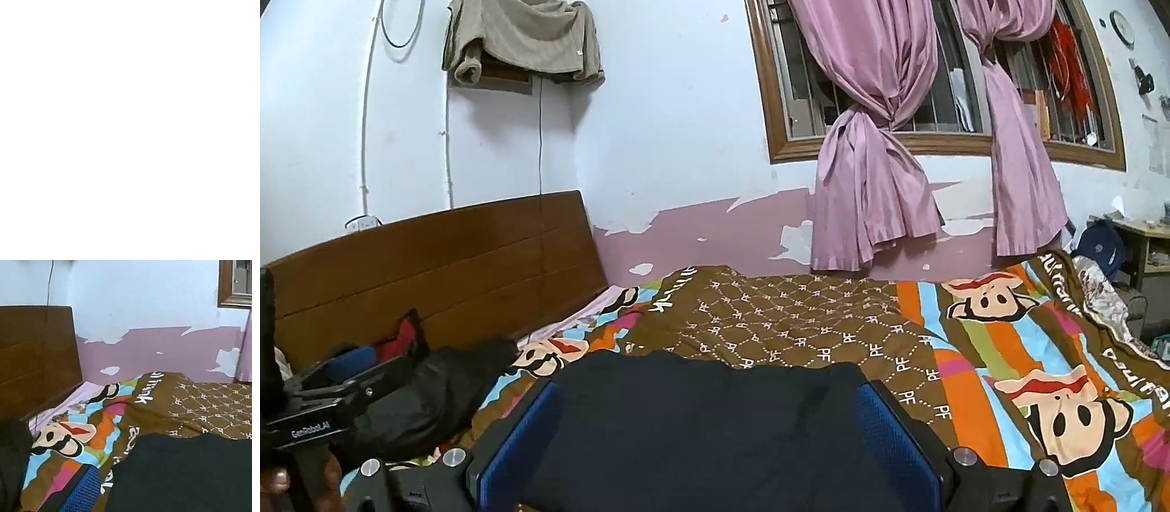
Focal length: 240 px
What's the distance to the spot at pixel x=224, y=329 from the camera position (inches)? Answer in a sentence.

I'd estimate 48.4 inches.

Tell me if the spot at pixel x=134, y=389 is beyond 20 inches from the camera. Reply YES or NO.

YES.

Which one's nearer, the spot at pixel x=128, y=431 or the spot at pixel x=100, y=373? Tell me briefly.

The spot at pixel x=128, y=431.

